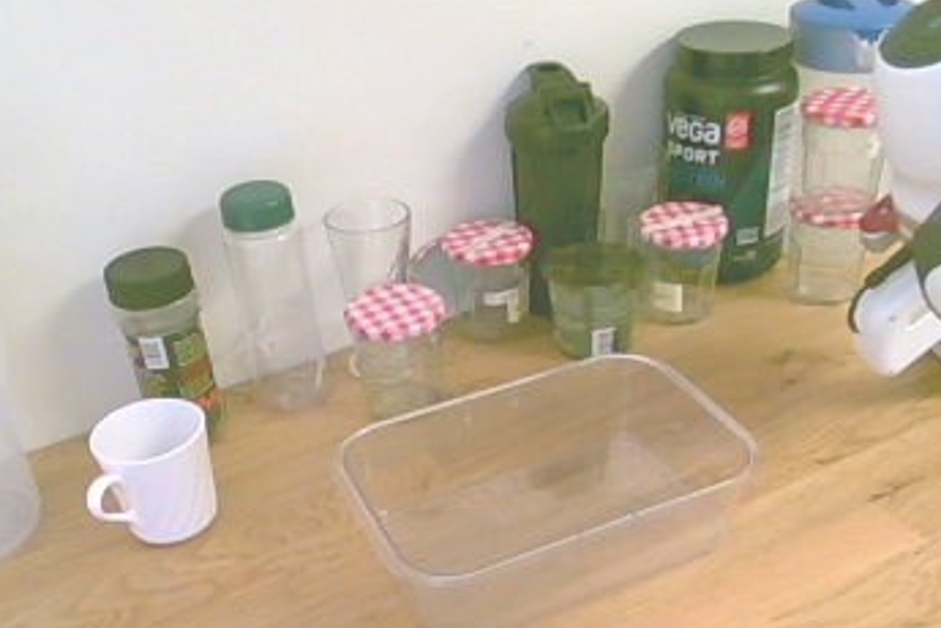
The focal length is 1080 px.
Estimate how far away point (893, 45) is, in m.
0.636
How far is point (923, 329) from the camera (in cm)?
77.6
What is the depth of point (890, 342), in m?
0.768
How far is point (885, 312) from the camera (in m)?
0.749
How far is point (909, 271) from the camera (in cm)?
75.1
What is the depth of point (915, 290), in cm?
74.7
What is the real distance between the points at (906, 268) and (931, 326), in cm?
5.5
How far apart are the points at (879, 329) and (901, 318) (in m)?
0.017
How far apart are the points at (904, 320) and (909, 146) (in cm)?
14.3
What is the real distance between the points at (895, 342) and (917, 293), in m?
0.040
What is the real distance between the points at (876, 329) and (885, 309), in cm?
1.5
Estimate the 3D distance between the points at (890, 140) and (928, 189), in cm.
4.2
